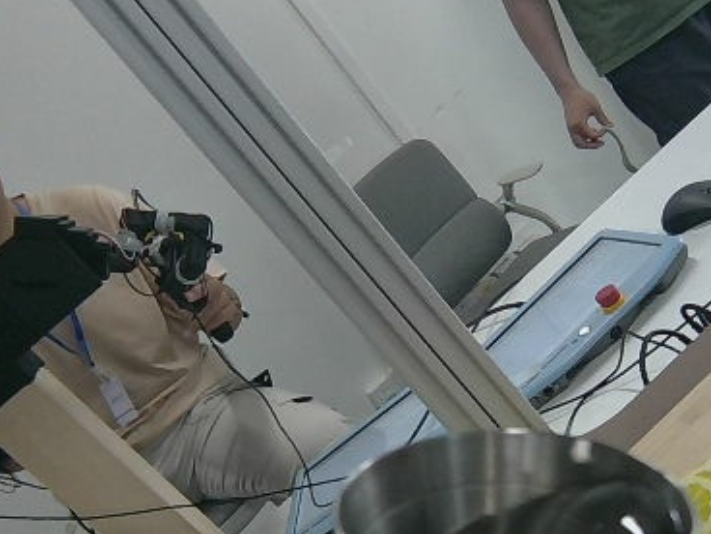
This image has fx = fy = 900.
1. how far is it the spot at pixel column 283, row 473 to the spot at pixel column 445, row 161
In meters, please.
1.330
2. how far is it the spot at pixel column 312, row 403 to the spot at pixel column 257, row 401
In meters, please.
0.113
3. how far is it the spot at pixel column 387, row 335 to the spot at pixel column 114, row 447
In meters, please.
0.730
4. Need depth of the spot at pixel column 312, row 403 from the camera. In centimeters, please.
156.5
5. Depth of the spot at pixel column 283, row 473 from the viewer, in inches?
57.9
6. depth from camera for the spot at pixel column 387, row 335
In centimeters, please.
65.1
